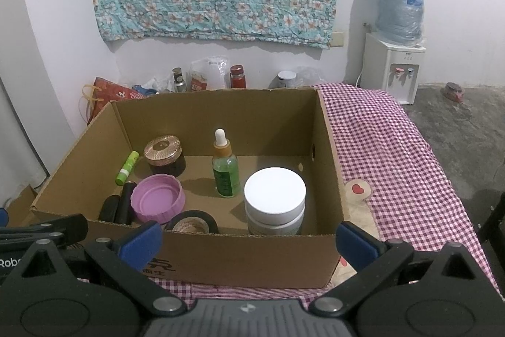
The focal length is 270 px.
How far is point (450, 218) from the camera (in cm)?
28.3
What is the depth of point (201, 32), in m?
1.294
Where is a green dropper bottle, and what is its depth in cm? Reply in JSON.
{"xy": [225, 162], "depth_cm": 31.8}
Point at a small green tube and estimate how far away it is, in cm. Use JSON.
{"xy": [133, 157], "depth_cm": 40.9}
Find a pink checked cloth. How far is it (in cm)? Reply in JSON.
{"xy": [414, 203], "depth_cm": 31.0}
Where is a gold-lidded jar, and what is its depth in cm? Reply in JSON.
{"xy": [163, 152], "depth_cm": 36.8}
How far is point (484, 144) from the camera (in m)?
1.086
